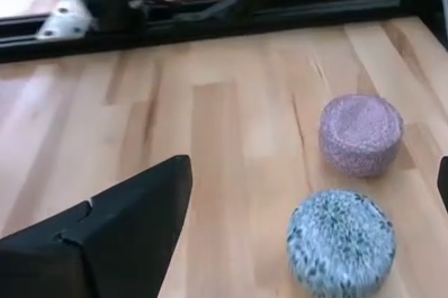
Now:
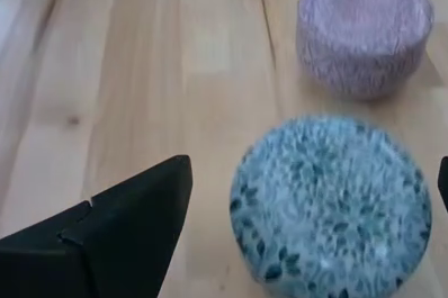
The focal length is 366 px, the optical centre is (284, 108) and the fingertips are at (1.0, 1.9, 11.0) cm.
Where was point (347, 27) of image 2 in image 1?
[350, 134]
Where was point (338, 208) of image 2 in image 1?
[345, 240]
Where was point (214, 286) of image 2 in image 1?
[272, 292]
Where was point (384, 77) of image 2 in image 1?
[374, 164]
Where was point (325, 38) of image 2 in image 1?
[337, 141]
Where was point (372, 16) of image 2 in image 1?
[365, 126]
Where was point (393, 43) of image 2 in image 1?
[377, 144]
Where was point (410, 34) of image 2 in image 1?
[388, 139]
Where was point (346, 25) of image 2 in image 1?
[350, 132]
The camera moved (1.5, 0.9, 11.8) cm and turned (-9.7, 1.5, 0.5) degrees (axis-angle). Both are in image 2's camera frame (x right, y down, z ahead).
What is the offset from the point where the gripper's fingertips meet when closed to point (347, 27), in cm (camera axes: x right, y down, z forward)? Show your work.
Match in image 1: (350, 134)
Lens distortion: small
With the camera's turn undone = (350, 134) rotated by (9.7, -1.5, -0.5) degrees = (340, 71)
Shift in y = 71 − 27 = 44 px
Pixels from centre = 71 − 108 = -37 px
Depth = (focal length × move down − pixels from centre × move ahead) / shift = (366 × 0.9 − (-37) × 11.8) / 44 = (329.4 − (-436.6)) / 44 = 766 / 44 = 17.4 cm
Right of the camera = (x − centre x) × depth / focal length = (347 − 284) × 17.4 / 366 = 3.0 cm
Down from the camera = (y − centre y) × depth / focal length = (27 − 108) × 17.4 / 366 = -3.9 cm
From the fingertips = (right, down, depth) − fingertips = (3.0, -3.9, 17.4) − (1.0, 1.9, 11.0) = (2.0, -5.8, 6.4) cm
Would the fingertips close on that exact spot? no
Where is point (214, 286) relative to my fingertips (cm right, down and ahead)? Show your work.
Match in image 1: (272, 292)
Lens distortion: small
With the camera's turn undone = (272, 292) rotated by (9.7, -1.5, -0.5) degrees = (265, 220)
Shift in y = 220 − 286 = -66 px
Pixels from centre = 220 − 108 = 112 px
Depth = (focal length × move down − pixels from centre × move ahead) / shift = (366 × 0.9 − 112 × 11.8) / (-66) = (329.4 − 1321.6) / (-66) = -992.2 / (-66) = 15.0 cm
Right of the camera = (x − centre x) × depth / focal length = (214 − 284) × 15.0 / 366 = -2.9 cm
Down from the camera = (y − centre y) × depth / focal length = (286 − 108) × 15.0 / 366 = 7.3 cm
From the fingertips = (right, down, depth) − fingertips = (-2.9, 7.3, 15.0) − (1.0, 1.9, 11.0) = (-3.9, 5.4, 4.0) cm
Would the fingertips close on that exact spot? no
